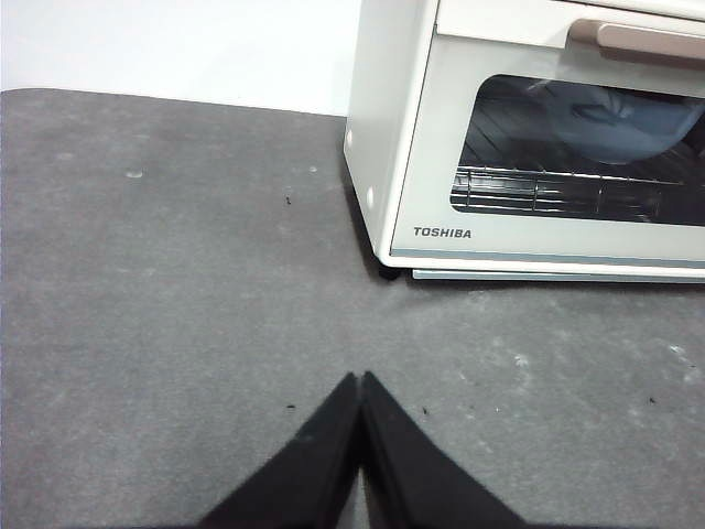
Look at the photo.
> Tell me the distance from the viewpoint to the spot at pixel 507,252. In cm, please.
35.8 cm
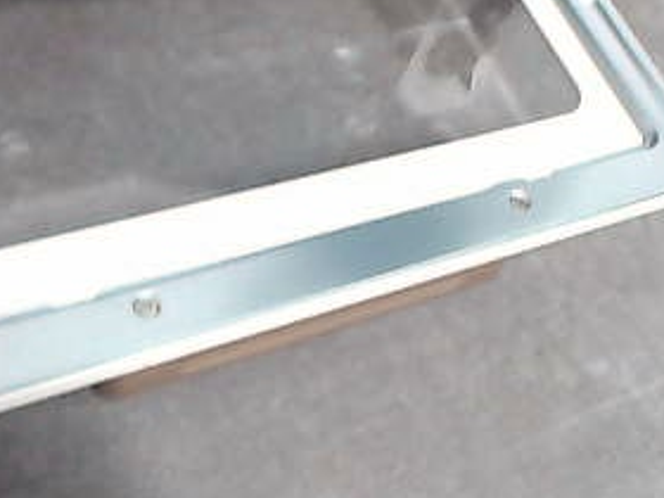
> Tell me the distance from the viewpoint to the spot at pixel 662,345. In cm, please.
37.1 cm
